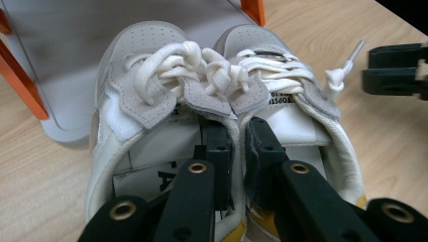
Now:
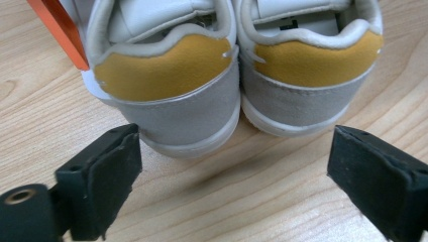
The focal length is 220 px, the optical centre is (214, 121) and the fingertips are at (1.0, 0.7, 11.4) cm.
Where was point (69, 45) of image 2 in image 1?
[31, 100]
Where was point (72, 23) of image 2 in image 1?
[31, 82]
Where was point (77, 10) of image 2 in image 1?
[34, 71]
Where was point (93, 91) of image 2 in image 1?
[53, 136]
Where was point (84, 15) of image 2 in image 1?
[40, 75]
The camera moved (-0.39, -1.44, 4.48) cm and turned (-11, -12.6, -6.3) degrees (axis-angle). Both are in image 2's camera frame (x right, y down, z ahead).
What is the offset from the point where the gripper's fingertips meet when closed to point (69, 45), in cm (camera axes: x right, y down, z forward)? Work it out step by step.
Same point in image 1: (31, 100)
Lens distortion: small
Corrected for the turn = (31, 100) rotated by (11, 12.6, 6.3) degrees = (101, 46)
Shift in x = 101 - 69 = 32 px
Pixels from centre = 101 - 214 = -113 px
Depth = (focal length × move right - pixels from centre × move ahead) / shift = (220 × (-0.39) - (-113) × 4.48) / 32 = (-85.8 - (-506.24)) / 32 = 420.44 / 32 = 13.1 cm
Right of the camera = (x - centre x) × depth / focal length = (69 - 214) × 13.1 / 220 = -8.6 cm
Down from the camera = (y - centre y) × depth / focal length = (45 - 121) × 13.1 / 220 = -4.5 cm
Offset = (right, down, depth) - fingertips = (-8.6, -4.5, 13.1) - (1.0, 0.7, 11.4) = (-9.6, -5.2, 1.7) cm
Is that point where the fingertips would close? no
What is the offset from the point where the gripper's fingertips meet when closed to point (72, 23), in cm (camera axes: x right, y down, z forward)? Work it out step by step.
Same point in image 1: (31, 82)
Lens distortion: small
Corrected for the turn = (31, 82) rotated by (11, 12.6, 6.3) degrees = (100, 29)
Shift in x = 100 - 72 = 28 px
Pixels from centre = 100 - 214 = -114 px
Depth = (focal length × move right - pixels from centre × move ahead) / shift = (220 × (-0.39) - (-114) × 4.48) / 28 = (-85.8 - (-510.72)) / 28 = 424.92 / 28 = 15.2 cm
Right of the camera = (x - centre x) × depth / focal length = (72 - 214) × 15.2 / 220 = -9.8 cm
Down from the camera = (y - centre y) × depth / focal length = (23 - 121) × 15.2 / 220 = -6.8 cm
Offset = (right, down, depth) - fingertips = (-9.8, -6.8, 15.2) - (1.0, 0.7, 11.4) = (-10.8, -7.5, 3.8) cm
Is that point where the fingertips would close? no
